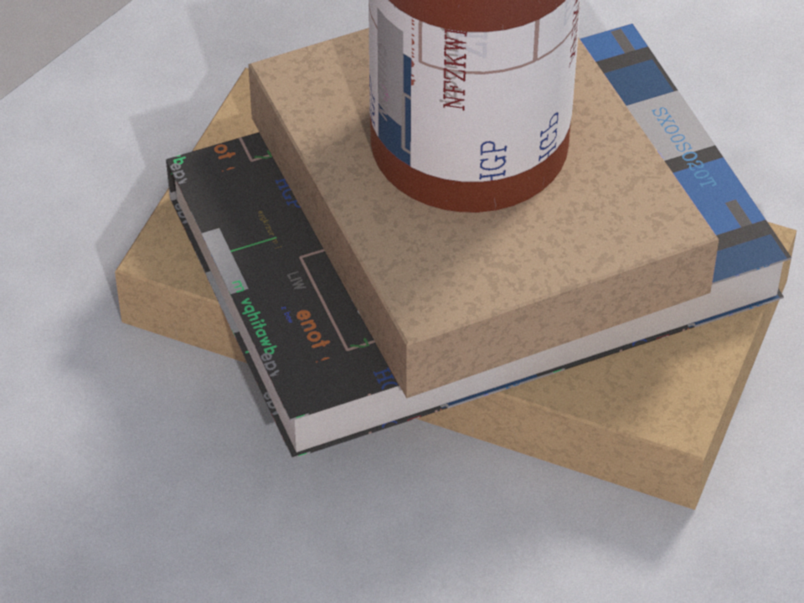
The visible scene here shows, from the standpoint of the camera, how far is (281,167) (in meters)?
0.825

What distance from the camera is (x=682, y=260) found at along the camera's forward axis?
0.773 m

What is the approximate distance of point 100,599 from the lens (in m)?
0.778

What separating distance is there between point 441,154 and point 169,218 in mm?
128

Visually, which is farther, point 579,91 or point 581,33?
point 581,33

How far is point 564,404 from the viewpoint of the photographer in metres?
0.792

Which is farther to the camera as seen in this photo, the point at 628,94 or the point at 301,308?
the point at 628,94

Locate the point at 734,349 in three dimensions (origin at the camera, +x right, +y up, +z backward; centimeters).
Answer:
(11.2, -1.6, -80.7)

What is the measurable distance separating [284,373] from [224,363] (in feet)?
0.235

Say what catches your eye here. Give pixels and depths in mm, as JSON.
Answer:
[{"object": "box", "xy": [489, 263], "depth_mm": 765}]

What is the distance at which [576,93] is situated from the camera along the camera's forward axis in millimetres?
814

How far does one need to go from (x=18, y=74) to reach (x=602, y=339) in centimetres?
135.8

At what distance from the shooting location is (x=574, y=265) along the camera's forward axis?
2.509 ft

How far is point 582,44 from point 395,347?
14.1cm

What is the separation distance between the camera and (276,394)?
2.560 ft

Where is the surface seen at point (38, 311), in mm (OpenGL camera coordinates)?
(-130, -3, -855)

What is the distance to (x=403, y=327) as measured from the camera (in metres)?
0.748
